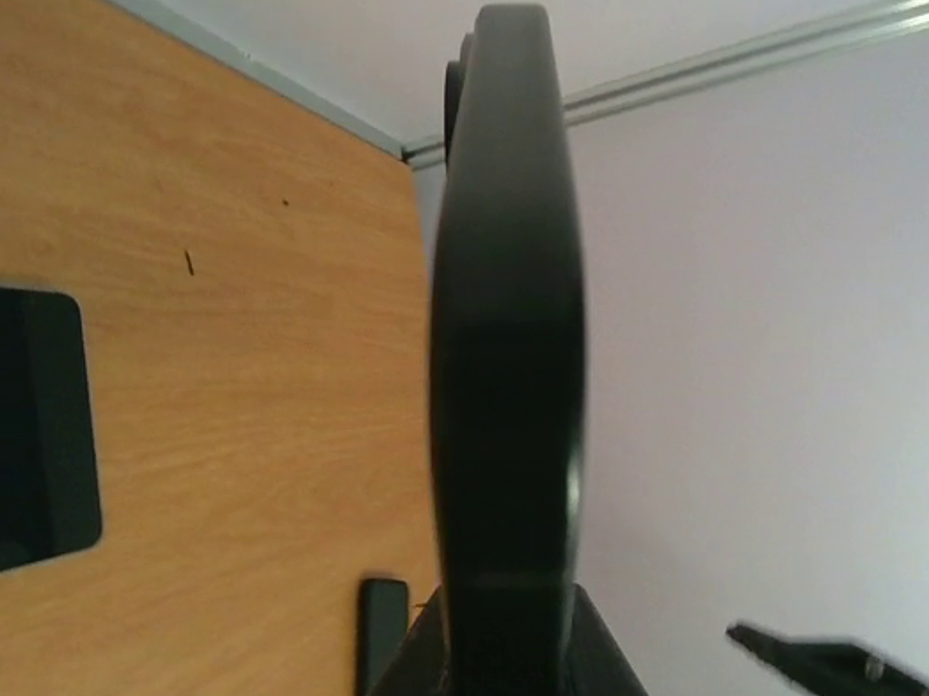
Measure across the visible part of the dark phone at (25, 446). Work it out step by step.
True span ≈ 14.4 cm
Edges: (12, 287), (36, 561)
Span in pixels = √((36 - 12)² + (561 - 287)²) = 275 px
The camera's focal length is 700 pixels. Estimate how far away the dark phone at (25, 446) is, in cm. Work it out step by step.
Distance = focal length · true span / span in pixels = 700 · 14.4 / 275 = 36.7 cm
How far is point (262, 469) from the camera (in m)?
0.53
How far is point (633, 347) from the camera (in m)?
0.82
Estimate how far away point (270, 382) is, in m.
0.56
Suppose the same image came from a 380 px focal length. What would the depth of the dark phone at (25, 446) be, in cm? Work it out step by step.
Distance = focal length · true span / span in pixels = 380 · 14.4 / 275 = 19.9 cm
